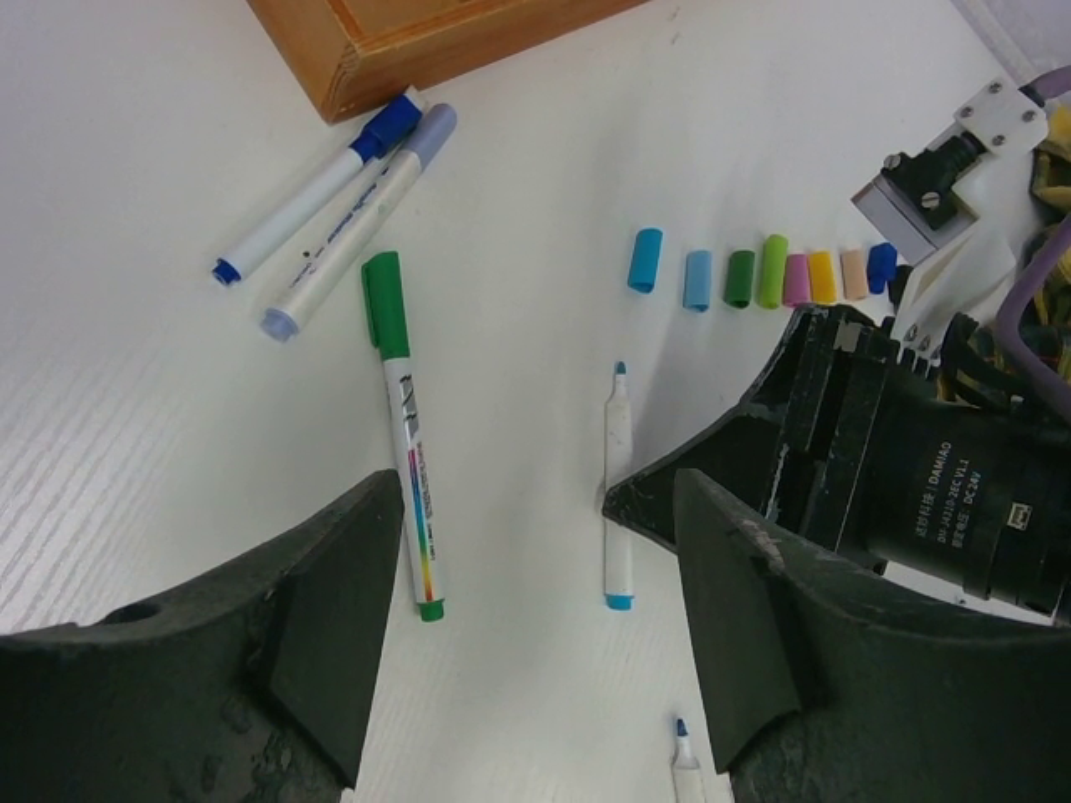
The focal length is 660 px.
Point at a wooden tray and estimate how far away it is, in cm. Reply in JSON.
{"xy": [437, 51], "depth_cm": 24.6}
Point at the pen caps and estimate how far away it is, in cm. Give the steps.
Location: (772, 268)
Endpoints: (769, 309), (776, 235)
Apparent size = √((776 - 769)² + (309 - 235)²) = 74 px
Physical size ≈ 4.3 cm
Depth = focal length × physical size / apparent size = 660 × 4.3 / 74 = 38.4 cm
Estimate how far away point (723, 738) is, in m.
0.108
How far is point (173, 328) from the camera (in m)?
0.218
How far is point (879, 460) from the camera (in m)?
0.205
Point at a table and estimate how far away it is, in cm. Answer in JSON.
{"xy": [134, 469], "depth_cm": 20.8}
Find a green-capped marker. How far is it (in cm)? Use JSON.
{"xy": [407, 452], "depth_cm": 24.7}
